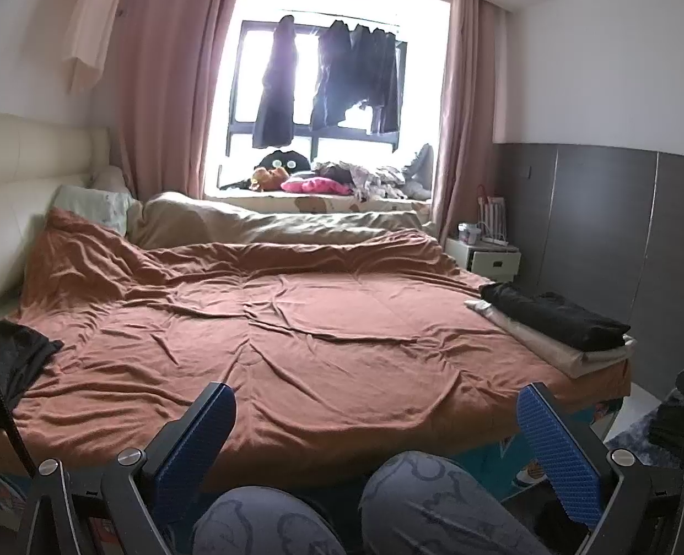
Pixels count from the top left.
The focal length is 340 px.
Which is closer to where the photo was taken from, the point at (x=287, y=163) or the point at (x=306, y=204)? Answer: the point at (x=306, y=204)
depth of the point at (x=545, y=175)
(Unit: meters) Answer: 1.7 m
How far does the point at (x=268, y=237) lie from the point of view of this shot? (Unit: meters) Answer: 1.5 m
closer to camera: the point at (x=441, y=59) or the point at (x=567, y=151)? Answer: the point at (x=567, y=151)
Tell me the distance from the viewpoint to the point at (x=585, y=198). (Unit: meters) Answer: 1.5 m
